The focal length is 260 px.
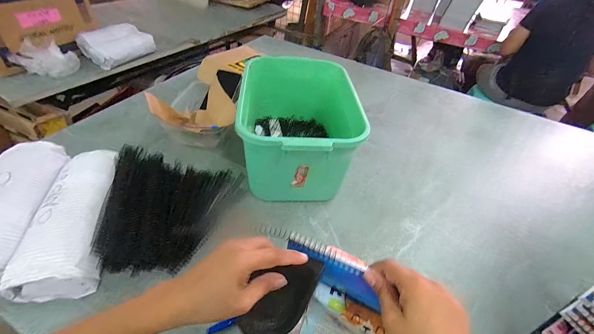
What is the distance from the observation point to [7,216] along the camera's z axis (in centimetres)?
41.6

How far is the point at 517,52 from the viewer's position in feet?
4.92

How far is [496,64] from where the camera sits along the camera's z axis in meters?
1.59

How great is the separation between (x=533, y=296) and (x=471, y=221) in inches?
6.30

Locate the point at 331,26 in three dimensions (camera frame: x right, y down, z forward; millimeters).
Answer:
(343, -1390, 2582)

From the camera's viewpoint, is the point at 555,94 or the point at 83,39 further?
the point at 555,94

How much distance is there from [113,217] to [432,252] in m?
0.58

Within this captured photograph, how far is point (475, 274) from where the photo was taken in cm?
48.6

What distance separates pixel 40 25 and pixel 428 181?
1573 mm

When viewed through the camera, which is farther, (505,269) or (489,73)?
(489,73)

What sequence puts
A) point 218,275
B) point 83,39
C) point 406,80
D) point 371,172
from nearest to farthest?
point 218,275
point 371,172
point 406,80
point 83,39

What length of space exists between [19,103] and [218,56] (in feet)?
2.72

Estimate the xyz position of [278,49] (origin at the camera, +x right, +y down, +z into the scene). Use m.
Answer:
(-0.080, -0.513, 1.142)

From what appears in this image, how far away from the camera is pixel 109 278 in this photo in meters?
0.41

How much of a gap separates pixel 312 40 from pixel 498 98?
148.8cm

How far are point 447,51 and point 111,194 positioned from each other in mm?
2485

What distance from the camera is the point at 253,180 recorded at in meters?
0.53

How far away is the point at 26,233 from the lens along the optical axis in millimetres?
395

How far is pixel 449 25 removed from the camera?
5.751 feet

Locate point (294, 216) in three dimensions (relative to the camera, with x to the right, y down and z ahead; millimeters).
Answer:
(-5, 103, 539)

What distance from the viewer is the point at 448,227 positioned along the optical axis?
55.7 centimetres

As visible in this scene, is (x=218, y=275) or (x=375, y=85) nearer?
(x=218, y=275)

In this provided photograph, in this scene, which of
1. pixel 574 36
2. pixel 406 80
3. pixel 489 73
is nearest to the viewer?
pixel 406 80
